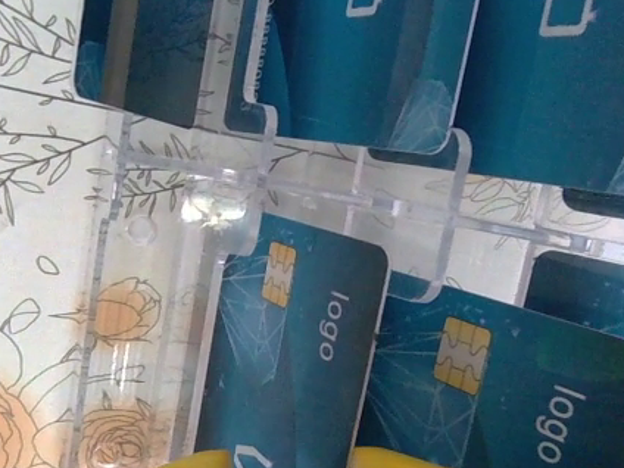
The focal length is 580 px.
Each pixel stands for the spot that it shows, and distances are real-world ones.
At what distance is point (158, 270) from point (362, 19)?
0.083 metres

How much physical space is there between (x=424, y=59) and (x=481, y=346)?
4.4 cm

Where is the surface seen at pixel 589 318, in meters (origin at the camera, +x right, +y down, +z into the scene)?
(0.038, 0.012, 0.080)

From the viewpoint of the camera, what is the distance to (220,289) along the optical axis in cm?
11.7

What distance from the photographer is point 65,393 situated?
14.6 centimetres

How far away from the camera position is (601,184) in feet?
0.257

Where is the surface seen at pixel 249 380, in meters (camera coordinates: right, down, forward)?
(-0.012, 0.029, 0.111)

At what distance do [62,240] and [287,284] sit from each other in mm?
68

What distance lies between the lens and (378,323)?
0.095 m

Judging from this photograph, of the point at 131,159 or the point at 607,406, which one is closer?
the point at 607,406

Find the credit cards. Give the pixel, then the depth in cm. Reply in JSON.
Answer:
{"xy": [303, 331], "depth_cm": 10.3}

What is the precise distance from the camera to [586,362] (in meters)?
0.077

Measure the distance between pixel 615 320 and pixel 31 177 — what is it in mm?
127

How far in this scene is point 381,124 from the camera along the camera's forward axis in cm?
9.4

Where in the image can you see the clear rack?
(156,184)

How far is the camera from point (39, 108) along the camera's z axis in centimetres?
13.5

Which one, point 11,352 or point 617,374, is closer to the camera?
point 617,374

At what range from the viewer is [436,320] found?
0.091 metres
